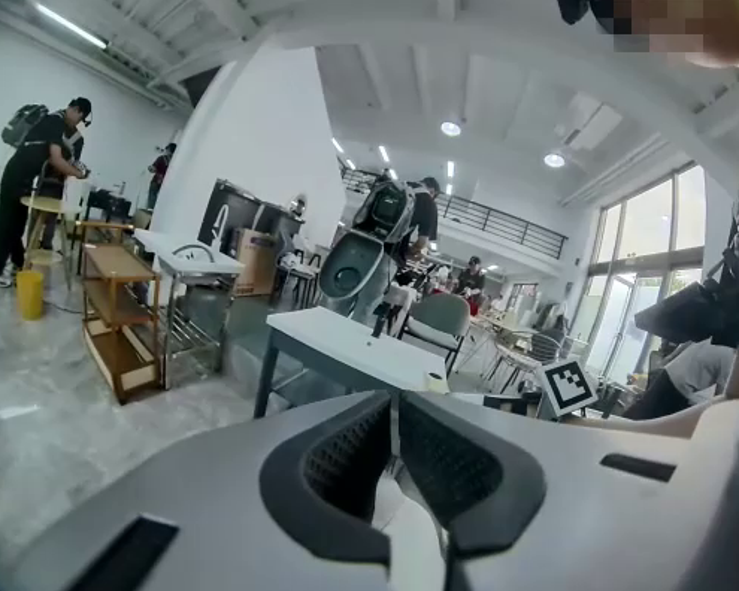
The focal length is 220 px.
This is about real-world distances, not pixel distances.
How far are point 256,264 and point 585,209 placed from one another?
818.1 cm

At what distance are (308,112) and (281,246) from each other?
8.281ft

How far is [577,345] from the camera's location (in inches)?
158.21

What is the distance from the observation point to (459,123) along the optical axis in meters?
5.14

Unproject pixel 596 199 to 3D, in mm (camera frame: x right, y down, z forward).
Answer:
(6319, -2656, 4142)

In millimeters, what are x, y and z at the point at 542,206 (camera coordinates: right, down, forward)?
(5226, -2681, 5357)

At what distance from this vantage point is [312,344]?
2.740 feet

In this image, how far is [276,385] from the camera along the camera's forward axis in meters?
1.03

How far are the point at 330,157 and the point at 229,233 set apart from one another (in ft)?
10.63

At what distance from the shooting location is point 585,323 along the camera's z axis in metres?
4.11

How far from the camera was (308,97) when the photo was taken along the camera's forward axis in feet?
9.23

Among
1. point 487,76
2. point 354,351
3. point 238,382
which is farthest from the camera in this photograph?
point 487,76

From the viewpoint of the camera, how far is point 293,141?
3.00 meters

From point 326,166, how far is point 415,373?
15.451 ft

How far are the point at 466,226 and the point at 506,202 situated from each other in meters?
1.51

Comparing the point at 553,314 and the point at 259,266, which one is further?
the point at 553,314

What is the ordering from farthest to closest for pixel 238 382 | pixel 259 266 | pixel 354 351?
1. pixel 259 266
2. pixel 238 382
3. pixel 354 351

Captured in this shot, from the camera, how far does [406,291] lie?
2222 millimetres

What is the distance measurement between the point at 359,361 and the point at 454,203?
6901 mm

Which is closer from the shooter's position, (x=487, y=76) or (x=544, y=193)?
(x=487, y=76)

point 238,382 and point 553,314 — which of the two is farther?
point 553,314

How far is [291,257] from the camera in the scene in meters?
2.52

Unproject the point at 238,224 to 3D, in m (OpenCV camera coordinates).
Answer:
(-1.432, -0.741, 2.231)
